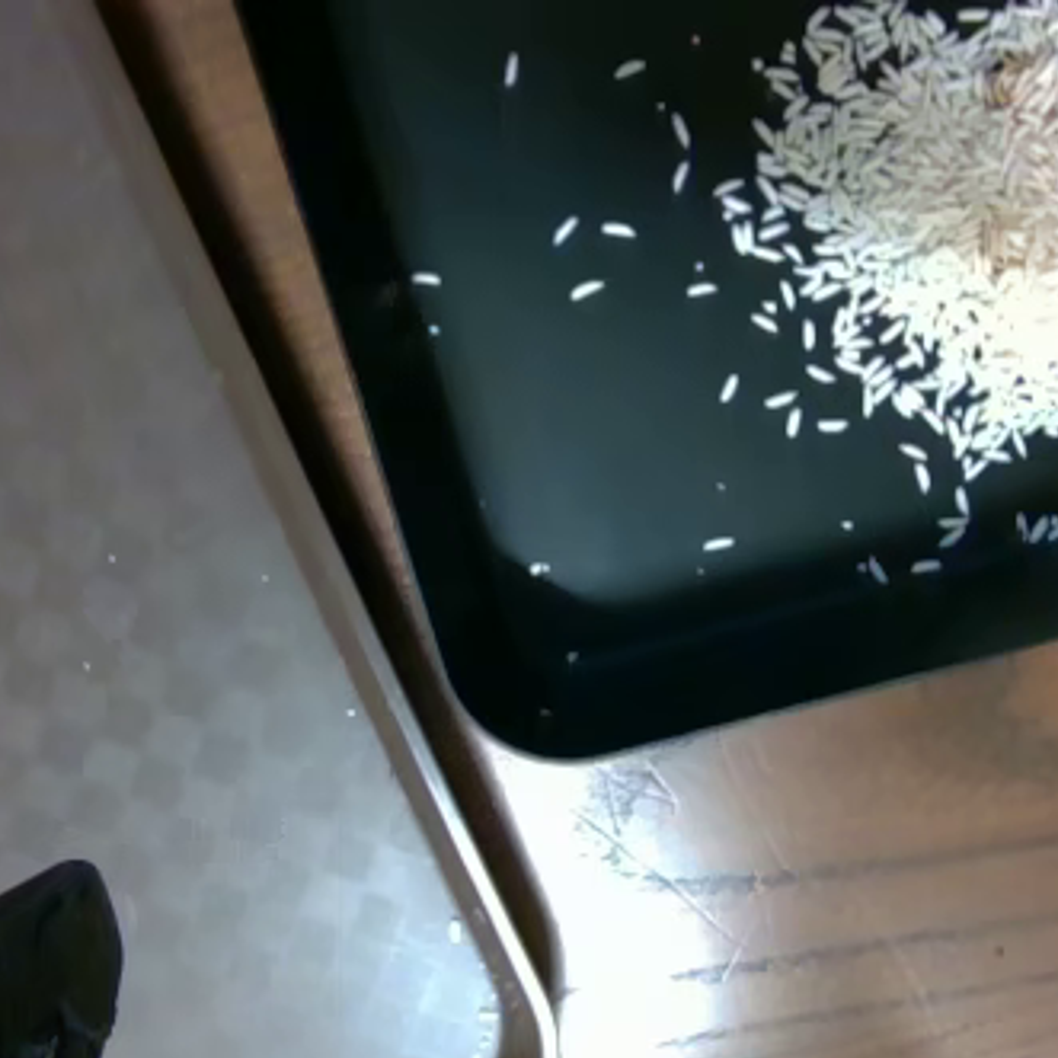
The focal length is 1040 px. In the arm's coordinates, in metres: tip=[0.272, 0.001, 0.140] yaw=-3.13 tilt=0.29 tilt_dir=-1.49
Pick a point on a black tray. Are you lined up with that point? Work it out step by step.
Black tray: pixel (570, 458)
Spot straight below the gripper: (602, 634)
Offset right in the image ≈ -0.008 m
Offset up in the image ≈ 0.041 m
Image right, in the arm's axes = (cos(yaw), sin(yaw)) = (cos(-3.13), sin(-3.13)) = (-1.000, -0.012)
Image up, in the arm's axes = (-sin(yaw), cos(yaw)) = (0.012, -1.000)
Move = offset right × image right + offset up × image up = -0.008 × (-1.000, -0.012) + 0.041 × (0.012, -1.000) = (0.008, -0.041) m
New position = tip + move = (0.272, 0.001) + (0.008, -0.041) = (0.280, -0.040) m
Distance to move = √(0.008² + (-0.041)²) = 0.042 m
Lined up (within 0.02 m)? 0.042 ≥ 0.02, so no
